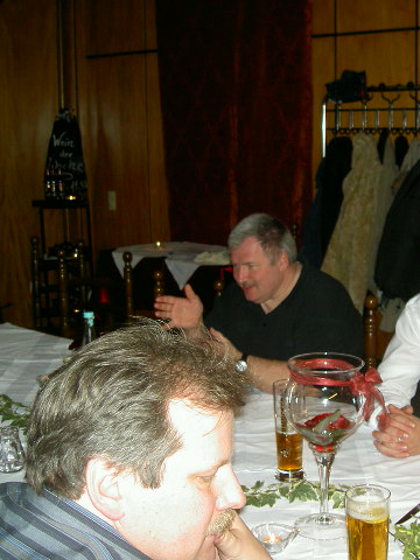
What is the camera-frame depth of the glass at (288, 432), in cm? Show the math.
Edges: (286, 379), (290, 482)
Actual span parallel to the image plane: about 22.7 cm
Span in the image = sqrt((290 - 286)^2 + (482 - 379)^2) = 103 px
Focal length: about 840 px
Depth = focal length * actual span / span in the image = 840 * 22.7 / 103 = 185.1 cm
